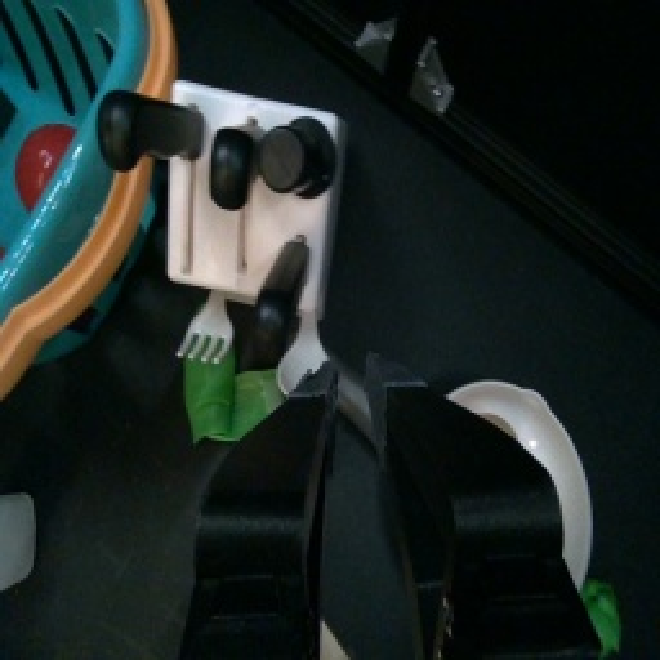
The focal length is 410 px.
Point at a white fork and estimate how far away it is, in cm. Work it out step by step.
Location: (210, 336)
Opposite edges: (191, 321), (231, 338)
Span in pixels = √((231 − 191)² + (338 − 321)²) = 43 px
True span ≈ 3.0 cm
Distance from the camera = focal length × true span ÷ span in pixels = 410 × 3.0 ÷ 43 = 28.6 cm
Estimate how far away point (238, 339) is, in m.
0.282
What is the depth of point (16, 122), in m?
0.305
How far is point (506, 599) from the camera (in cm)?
6.7
